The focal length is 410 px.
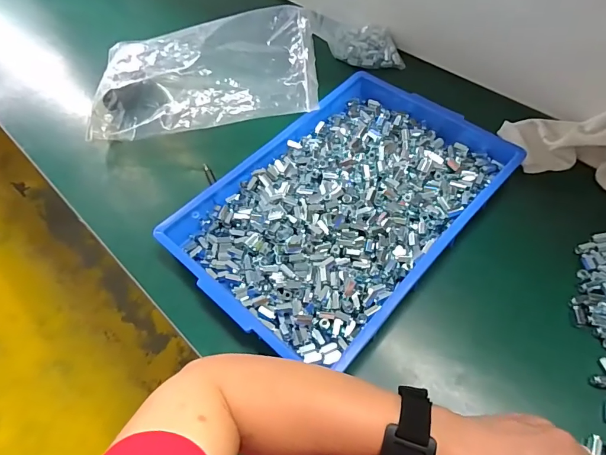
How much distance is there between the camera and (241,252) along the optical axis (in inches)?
20.42

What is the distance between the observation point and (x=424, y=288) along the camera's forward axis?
51.3 centimetres

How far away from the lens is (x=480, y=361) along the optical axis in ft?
1.477

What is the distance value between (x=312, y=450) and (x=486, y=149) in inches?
18.83

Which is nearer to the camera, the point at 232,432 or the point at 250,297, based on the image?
the point at 232,432

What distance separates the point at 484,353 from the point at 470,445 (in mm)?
192

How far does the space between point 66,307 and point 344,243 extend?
1252 mm

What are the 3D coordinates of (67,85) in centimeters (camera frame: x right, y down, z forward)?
(-107.2, -64.4, 185.7)

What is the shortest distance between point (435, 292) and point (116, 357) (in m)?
1.212

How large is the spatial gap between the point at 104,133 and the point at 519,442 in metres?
0.674

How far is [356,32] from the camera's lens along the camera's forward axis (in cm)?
78.2

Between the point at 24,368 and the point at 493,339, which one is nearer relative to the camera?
the point at 493,339

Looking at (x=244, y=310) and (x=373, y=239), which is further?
(x=373, y=239)

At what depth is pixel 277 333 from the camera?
18.15 inches

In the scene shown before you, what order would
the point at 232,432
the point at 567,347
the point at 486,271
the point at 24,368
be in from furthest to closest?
the point at 24,368, the point at 486,271, the point at 567,347, the point at 232,432

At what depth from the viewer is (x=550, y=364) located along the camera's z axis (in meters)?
0.440

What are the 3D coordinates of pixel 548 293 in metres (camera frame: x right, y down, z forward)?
(0.290, 0.078, 0.482)

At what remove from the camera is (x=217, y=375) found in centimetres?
29.7

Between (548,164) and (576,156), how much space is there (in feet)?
0.142

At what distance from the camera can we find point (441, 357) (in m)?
0.462

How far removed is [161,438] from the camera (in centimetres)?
24.4

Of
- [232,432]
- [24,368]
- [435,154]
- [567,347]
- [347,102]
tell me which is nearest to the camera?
[232,432]

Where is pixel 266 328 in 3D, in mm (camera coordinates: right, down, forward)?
(-40, 112, 453)
